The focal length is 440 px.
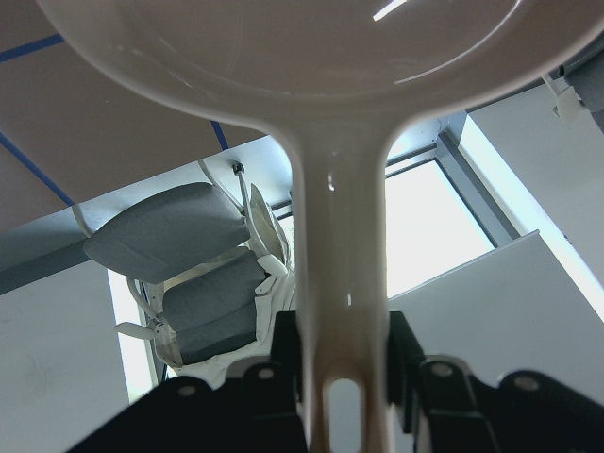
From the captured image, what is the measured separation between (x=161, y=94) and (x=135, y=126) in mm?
475

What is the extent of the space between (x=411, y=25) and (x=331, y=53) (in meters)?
0.035

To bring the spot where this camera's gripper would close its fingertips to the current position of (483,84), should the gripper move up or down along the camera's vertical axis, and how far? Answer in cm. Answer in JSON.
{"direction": "up", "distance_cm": 8.7}

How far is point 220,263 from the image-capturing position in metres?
1.687

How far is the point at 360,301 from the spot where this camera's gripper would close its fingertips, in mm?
26

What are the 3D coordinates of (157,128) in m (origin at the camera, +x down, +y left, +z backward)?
(-0.130, 0.204, -0.592)

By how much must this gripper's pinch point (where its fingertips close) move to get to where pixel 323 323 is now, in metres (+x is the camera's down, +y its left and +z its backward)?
(-0.008, 0.007, 0.020)

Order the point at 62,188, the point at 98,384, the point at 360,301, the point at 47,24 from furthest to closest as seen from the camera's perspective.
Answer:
the point at 98,384 > the point at 62,188 > the point at 47,24 > the point at 360,301

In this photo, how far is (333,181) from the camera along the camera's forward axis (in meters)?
0.140

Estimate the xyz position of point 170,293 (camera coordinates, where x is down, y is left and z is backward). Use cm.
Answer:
(25.9, 53.3, -169.0)

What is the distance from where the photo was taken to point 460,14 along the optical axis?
0.183 metres

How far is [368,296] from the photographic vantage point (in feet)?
0.455

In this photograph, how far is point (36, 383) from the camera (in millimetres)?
1787

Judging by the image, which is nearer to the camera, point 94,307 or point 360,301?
point 360,301

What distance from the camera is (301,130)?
14.4 centimetres

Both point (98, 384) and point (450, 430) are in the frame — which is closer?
point (450, 430)

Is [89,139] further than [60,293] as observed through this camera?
No

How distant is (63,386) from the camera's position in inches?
69.71

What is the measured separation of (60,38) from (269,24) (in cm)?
37.2

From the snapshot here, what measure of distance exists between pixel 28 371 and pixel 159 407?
2.125 metres

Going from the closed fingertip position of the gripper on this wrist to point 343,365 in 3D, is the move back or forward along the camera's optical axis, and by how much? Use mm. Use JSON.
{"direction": "back", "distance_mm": 21}

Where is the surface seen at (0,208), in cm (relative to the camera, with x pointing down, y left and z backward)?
(-2.4, 42.6, -60.6)

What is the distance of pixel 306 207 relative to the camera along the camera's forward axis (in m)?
0.142

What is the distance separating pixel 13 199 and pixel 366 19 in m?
0.598

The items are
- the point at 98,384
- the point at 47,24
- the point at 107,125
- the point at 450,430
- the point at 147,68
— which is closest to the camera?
the point at 450,430

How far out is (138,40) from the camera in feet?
0.588

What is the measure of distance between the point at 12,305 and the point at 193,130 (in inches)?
71.70
